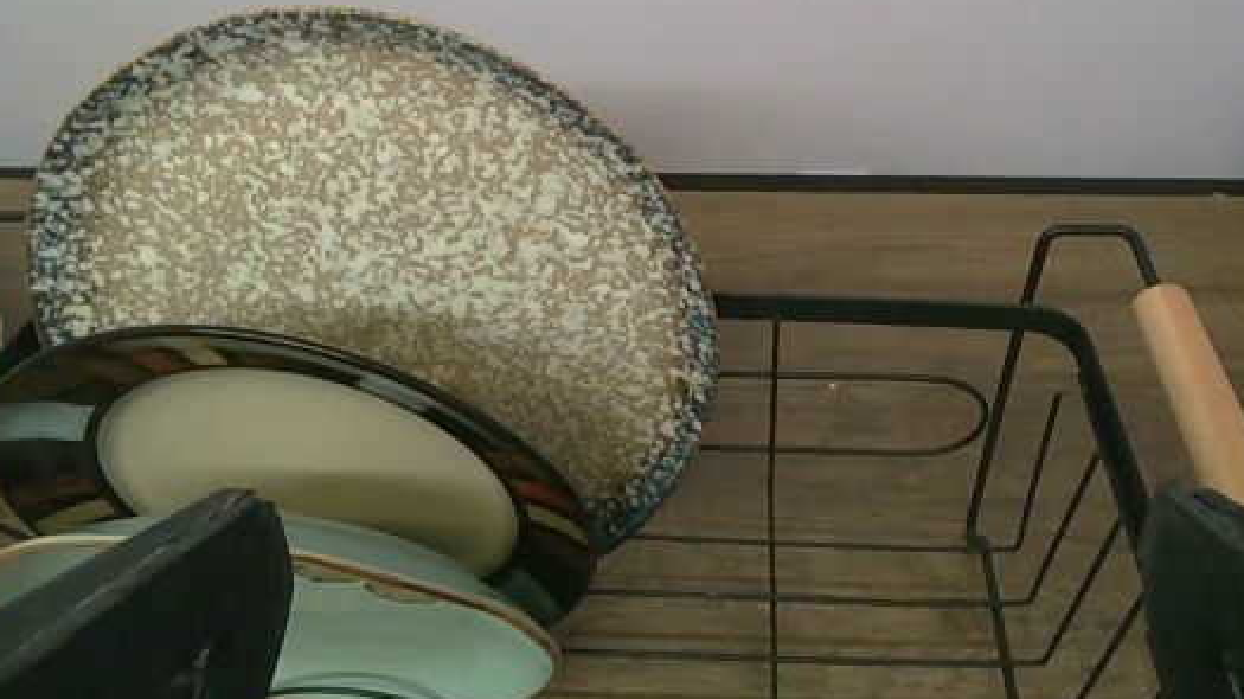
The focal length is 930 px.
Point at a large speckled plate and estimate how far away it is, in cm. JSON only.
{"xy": [351, 178], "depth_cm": 34.6}
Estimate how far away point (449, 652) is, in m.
0.357
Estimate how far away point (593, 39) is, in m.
0.613
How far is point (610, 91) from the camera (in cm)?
64.1
